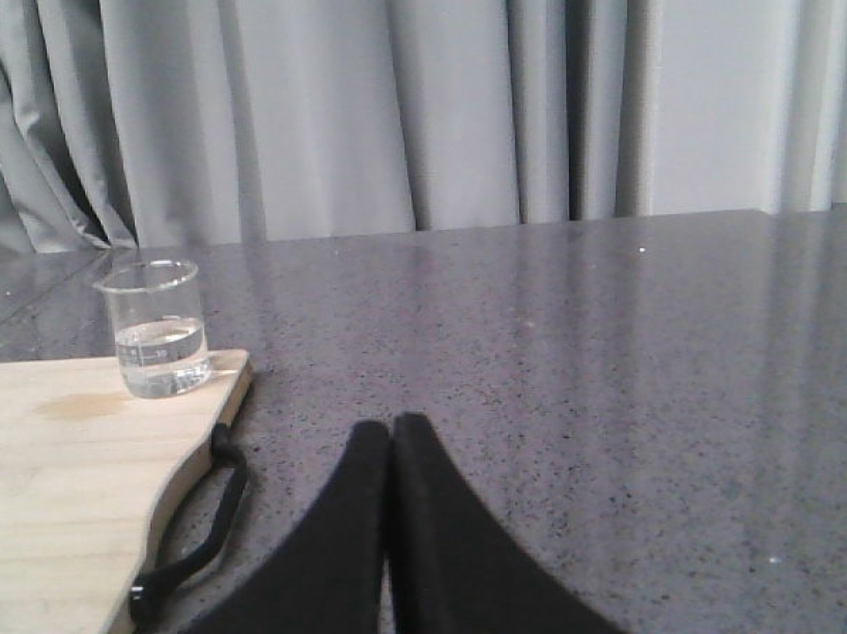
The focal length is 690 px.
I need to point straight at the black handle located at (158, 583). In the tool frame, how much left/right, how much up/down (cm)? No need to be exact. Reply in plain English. To line the gripper up with the black handle located at (158, 583) in its own frame, it should move 8 cm to the left and 11 cm down.
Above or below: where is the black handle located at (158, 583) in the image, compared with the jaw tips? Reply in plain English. In the image, the black handle located at (158, 583) is below the jaw tips.
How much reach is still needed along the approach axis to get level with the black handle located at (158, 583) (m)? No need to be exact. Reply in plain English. Counting only the direction the gripper points, the black handle located at (158, 583) is ahead of the jaw tips by 0.09 m.
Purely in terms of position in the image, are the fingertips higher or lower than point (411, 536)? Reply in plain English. In the image, the fingertips appear higher than point (411, 536).
